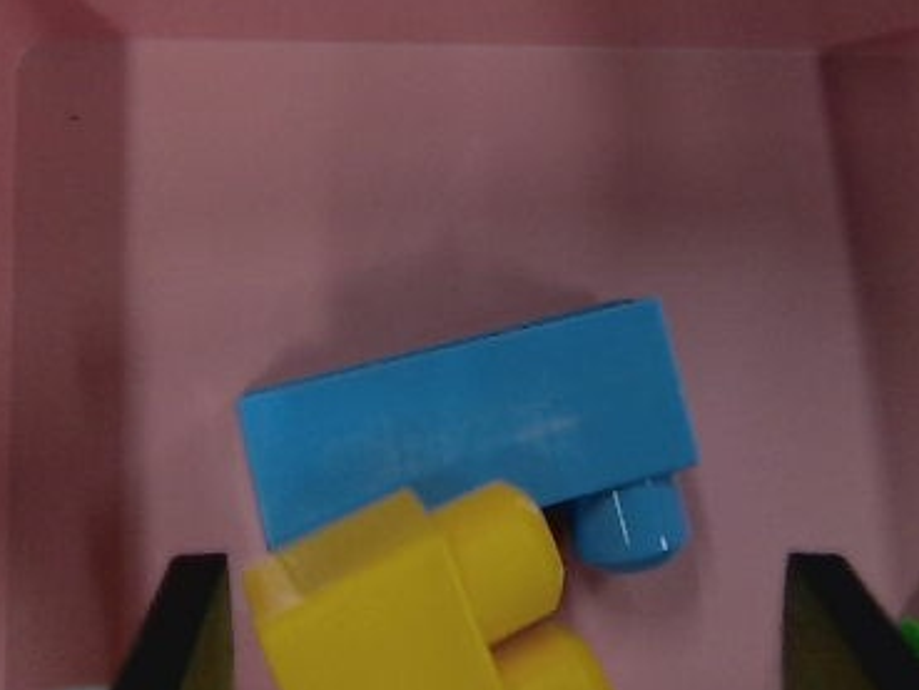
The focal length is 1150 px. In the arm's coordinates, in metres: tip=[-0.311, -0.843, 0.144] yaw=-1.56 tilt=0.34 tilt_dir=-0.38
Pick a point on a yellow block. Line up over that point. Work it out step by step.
Yellow block: at (382, 614)
Where the gripper would land: (440, 531)
Error right in the image ≈ -0.012 m
Error up in the image ≈ -0.016 m
Image right, in the arm's axes = (cos(yaw), sin(yaw)) = (cos(-1.56), sin(-1.56)) = (0.011, -1.000)
Image up, in the arm's axes = (-sin(yaw), cos(yaw)) = (1.000, 0.011)
Move = error right × image right + error up × image up = -0.012 × (0.011, -1.000) + (-0.016) × (1.000, 0.011) = (-0.016, 0.012) m
Goal = tip + move = (-0.311, -0.843) + (-0.016, 0.012) = (-0.327, -0.831) m
Distance to move = √((-0.016)² + 0.012²) = 0.02000 m
Lined up before moving (within 0.02 m)? 0.02000 ≥ 0.02, so no
